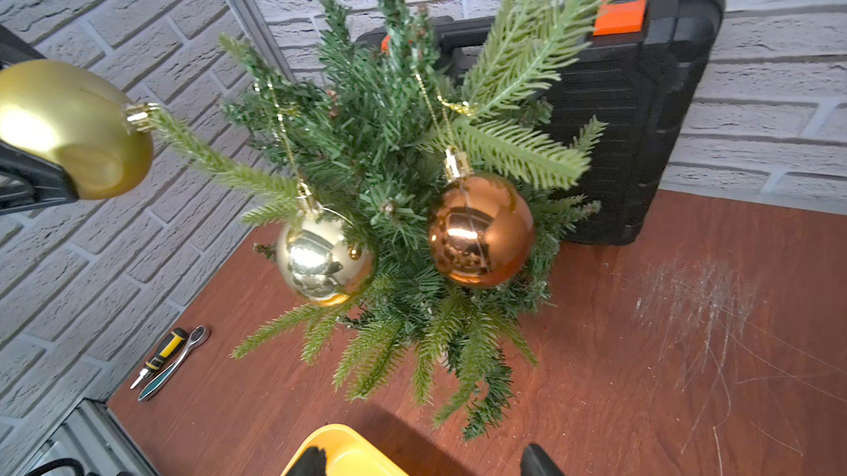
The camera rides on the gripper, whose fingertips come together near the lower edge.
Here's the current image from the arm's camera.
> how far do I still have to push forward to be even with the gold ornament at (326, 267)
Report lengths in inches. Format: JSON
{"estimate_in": 3.8}
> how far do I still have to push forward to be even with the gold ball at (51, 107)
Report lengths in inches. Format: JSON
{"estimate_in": 3.5}
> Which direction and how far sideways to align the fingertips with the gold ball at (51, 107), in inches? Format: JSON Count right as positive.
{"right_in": -6.3}
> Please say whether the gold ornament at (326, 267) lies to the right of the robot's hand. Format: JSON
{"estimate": false}
